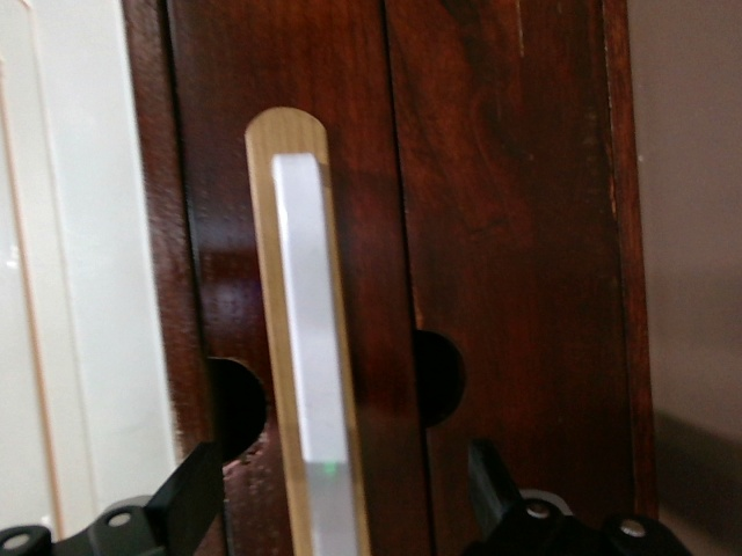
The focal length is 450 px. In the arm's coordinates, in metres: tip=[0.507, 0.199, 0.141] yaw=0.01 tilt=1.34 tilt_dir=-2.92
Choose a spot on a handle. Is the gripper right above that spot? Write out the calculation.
Handle: pixel (312, 348)
Going straight down, the gripper lands at: (523, 396)
Gap right in the image ≈ 0.009 m (as if seen from straight overhead; perspective puts the point's pixel left of the landing spot)
Gap up in the image ≈ 0.040 m
Image right, in the arm's axes = (cos(yaw), sin(yaw)) = (cos(0.01), sin(0.01)) = (1.000, 0.010)
Image up, in the arm's axes = (-sin(yaw), cos(yaw)) = (-0.010, 1.000)
Move = gap right × image right + gap up × image up = 0.009 × (1.000, 0.010) + 0.040 × (-0.010, 1.000) = (0.009, 0.040) m
New position = tip + move = (0.507, 0.199) + (0.009, 0.040) = (0.516, 0.239) m
Distance to move = √(0.009² + 0.040²) = 0.041 m
Lined up (within 0.02 m)? 0.041 ≥ 0.02, so no
